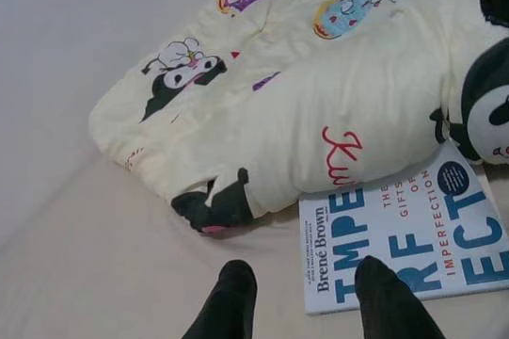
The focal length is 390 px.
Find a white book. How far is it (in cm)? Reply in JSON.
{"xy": [408, 235], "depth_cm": 39.0}
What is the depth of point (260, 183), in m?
0.43
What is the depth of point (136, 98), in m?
0.77
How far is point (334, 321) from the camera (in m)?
0.38
